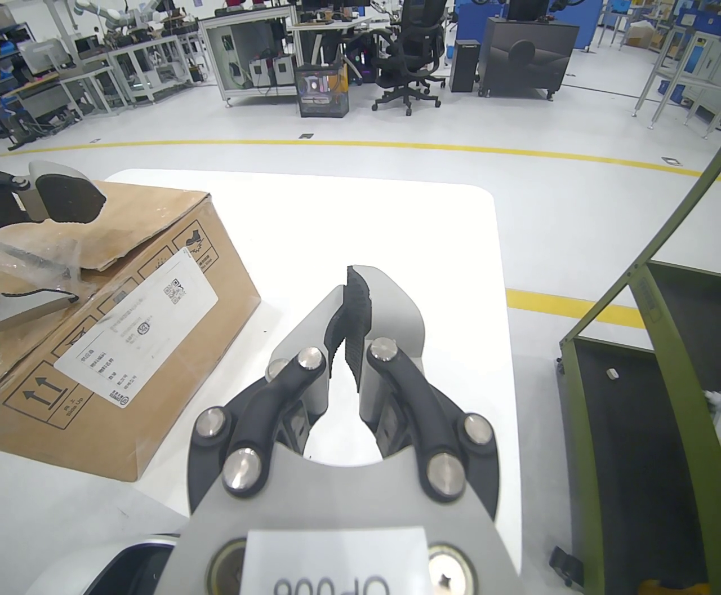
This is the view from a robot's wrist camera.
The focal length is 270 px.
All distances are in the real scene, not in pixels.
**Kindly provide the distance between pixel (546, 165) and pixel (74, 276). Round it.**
244 centimeters

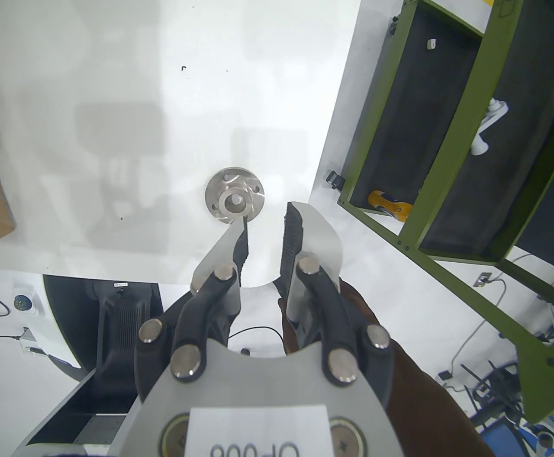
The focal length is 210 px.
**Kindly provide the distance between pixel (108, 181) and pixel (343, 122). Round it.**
82 centimeters

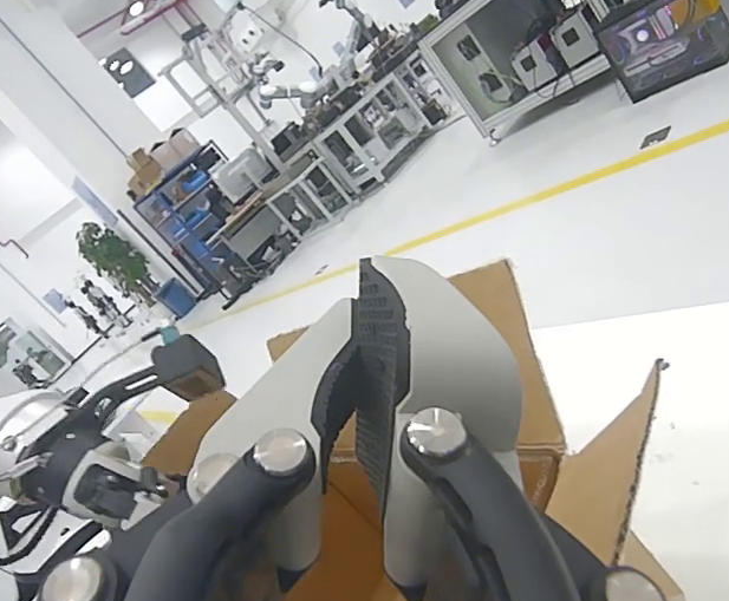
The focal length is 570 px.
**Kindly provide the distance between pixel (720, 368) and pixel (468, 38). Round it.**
381 centimeters

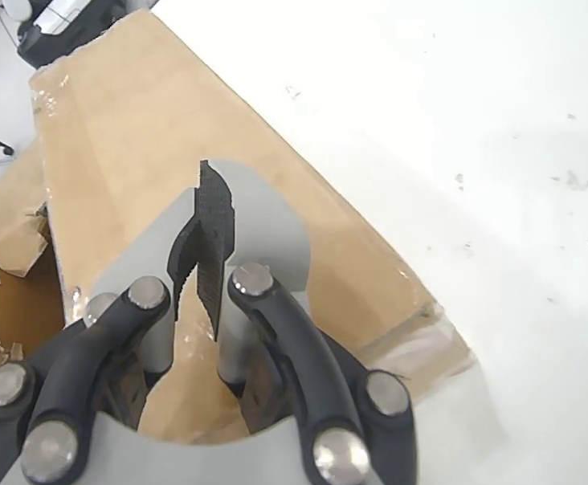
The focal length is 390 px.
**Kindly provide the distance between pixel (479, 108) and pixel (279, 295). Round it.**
28 centimeters

